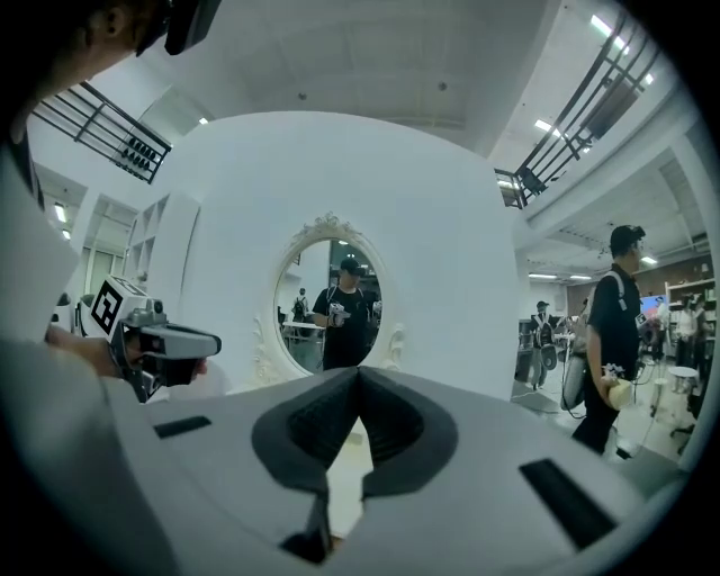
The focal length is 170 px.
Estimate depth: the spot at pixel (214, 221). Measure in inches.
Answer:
About 32.8 inches from the camera.
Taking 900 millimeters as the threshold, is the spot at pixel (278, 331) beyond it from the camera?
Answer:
no
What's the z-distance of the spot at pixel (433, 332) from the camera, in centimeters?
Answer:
Close to 58.0 centimeters.
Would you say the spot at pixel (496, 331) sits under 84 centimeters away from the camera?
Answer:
yes
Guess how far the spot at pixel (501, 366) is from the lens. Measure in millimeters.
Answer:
541 millimeters, roughly.
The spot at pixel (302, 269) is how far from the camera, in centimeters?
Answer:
Estimated at 70.5 centimeters.
